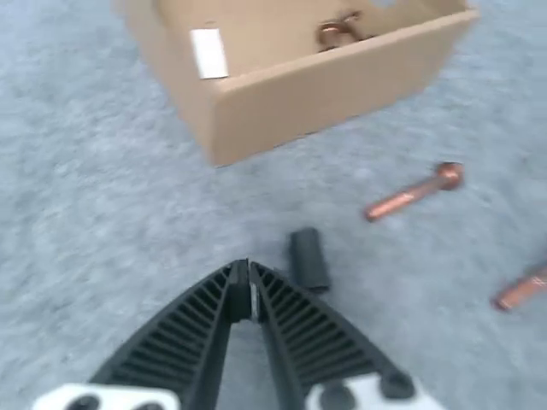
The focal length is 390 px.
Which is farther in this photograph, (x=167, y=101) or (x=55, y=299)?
(x=167, y=101)

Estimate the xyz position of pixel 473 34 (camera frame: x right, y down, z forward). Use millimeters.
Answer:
(188, -158, 360)

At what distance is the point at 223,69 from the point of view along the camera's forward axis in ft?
0.93

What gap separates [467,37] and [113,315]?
37.1 cm

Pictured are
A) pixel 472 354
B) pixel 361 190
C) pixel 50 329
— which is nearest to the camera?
pixel 50 329

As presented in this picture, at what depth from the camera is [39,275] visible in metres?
0.20

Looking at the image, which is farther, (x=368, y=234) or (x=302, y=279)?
(x=368, y=234)

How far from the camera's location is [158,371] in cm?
8.0

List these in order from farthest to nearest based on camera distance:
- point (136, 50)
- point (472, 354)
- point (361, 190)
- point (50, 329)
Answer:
point (136, 50) > point (361, 190) > point (472, 354) > point (50, 329)

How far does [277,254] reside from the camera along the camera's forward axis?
0.22m

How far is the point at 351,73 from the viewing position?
0.23 metres

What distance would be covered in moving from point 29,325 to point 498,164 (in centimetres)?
31.3

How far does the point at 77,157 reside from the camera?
0.23m

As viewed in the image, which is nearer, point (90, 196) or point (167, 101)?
point (90, 196)

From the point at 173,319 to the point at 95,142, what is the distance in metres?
0.18

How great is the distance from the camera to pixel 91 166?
233 mm

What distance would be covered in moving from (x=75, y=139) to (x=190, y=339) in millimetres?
193

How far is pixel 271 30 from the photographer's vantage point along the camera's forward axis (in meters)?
0.31

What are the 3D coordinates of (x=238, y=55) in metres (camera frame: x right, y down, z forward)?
(-0.025, -0.113, 0.294)

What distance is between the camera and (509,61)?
13.73 inches

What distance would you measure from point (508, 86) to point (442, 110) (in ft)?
0.26

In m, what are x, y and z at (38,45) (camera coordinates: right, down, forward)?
(-0.164, -0.112, 0.271)

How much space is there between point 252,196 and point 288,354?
0.16 metres
